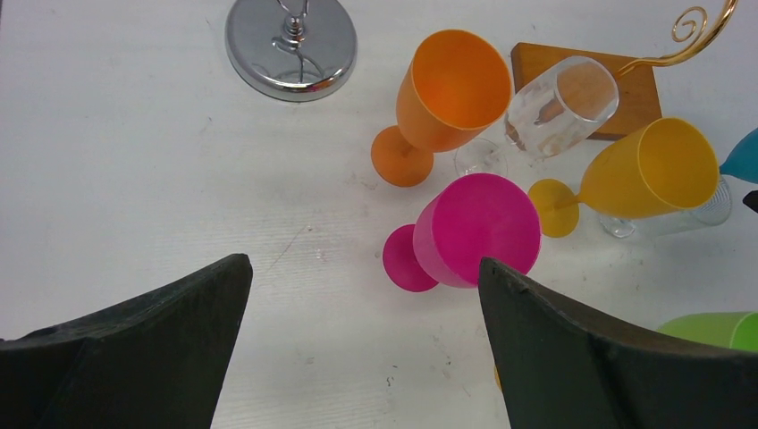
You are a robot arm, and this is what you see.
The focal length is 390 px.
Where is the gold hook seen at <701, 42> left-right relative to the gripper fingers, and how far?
12.5 inches to the right
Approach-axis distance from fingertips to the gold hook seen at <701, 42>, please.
11.4 inches
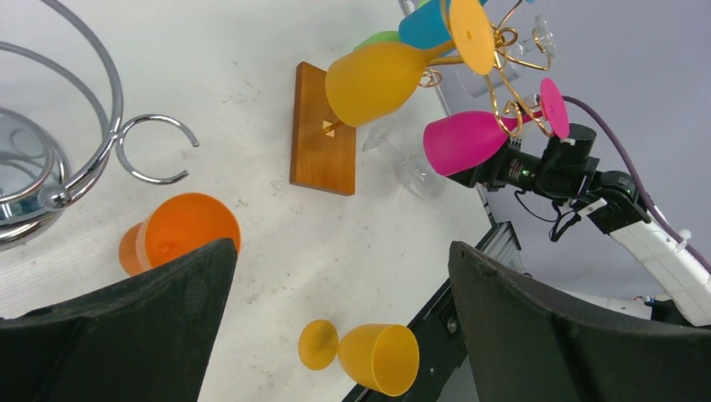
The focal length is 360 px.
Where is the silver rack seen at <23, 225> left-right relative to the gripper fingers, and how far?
12.7 inches to the left
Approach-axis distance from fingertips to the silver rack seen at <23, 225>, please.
4.8 inches
